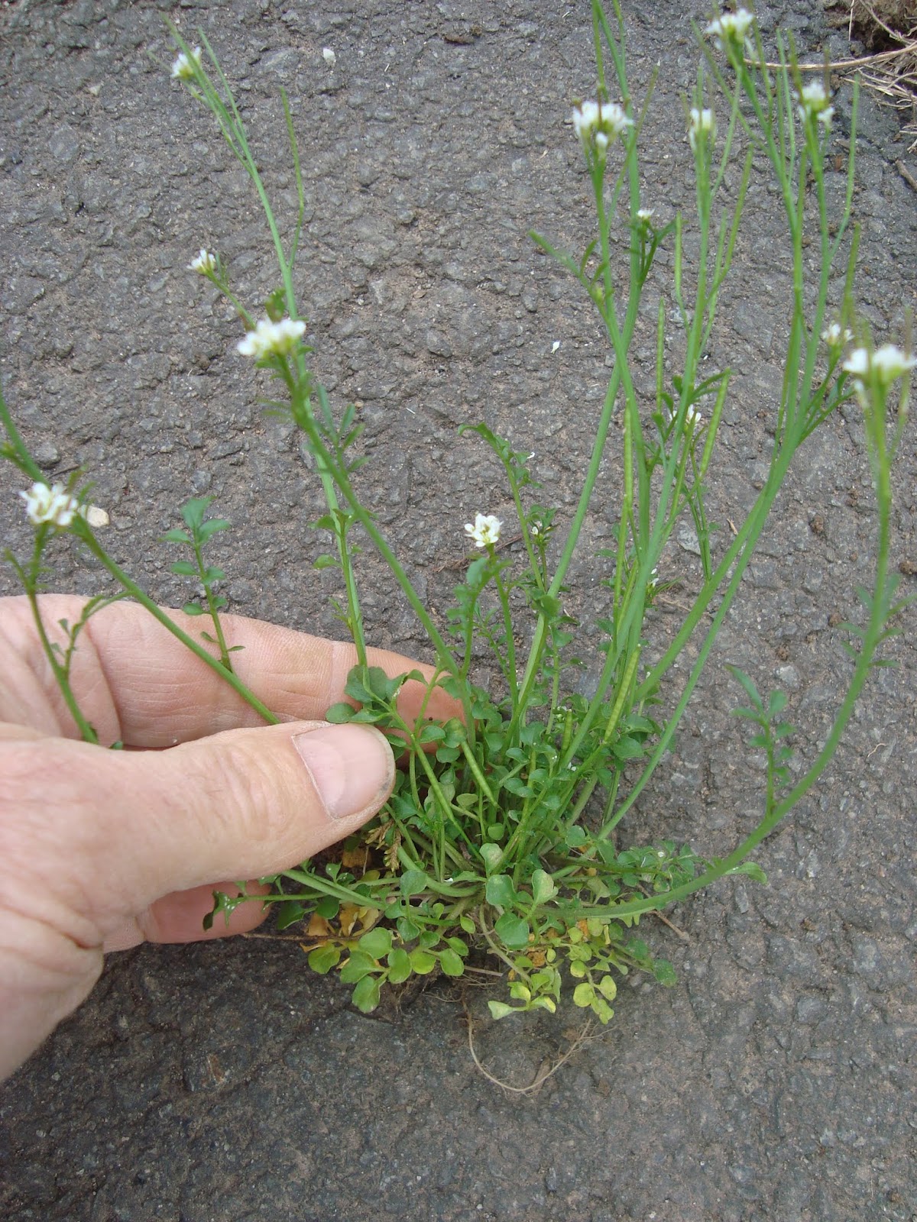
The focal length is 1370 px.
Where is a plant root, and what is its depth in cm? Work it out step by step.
Location: (542, 1068)
Edges: (472, 1060), (597, 1038)
Apparent size = sqrt((597 - 472)^2 + (1060 - 1038)^2) = 127 px
True size: about 2.6 cm
Distance = focal length * true size / apparent size = 1370 * 2.6 / 127 = 28.0 cm
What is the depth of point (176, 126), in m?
0.355
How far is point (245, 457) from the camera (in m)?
0.331
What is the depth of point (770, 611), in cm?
31.6
